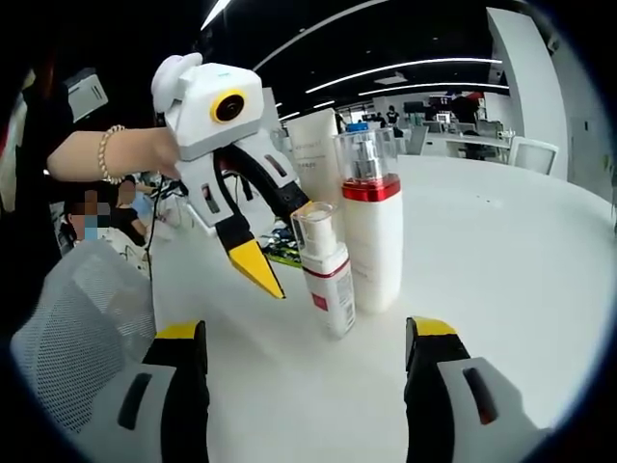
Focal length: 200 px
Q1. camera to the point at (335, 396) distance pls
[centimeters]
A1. 11.8

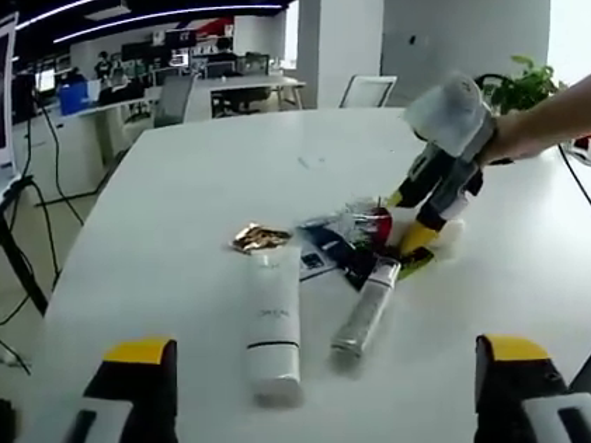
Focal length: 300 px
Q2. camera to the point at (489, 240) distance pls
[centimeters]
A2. 36.7

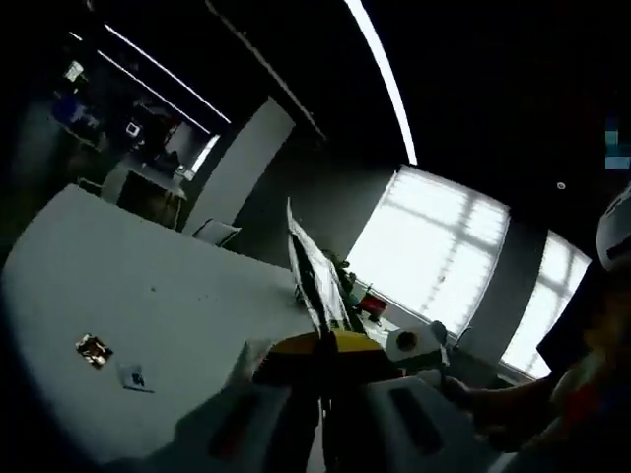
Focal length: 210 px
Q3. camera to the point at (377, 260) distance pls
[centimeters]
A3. 261.9

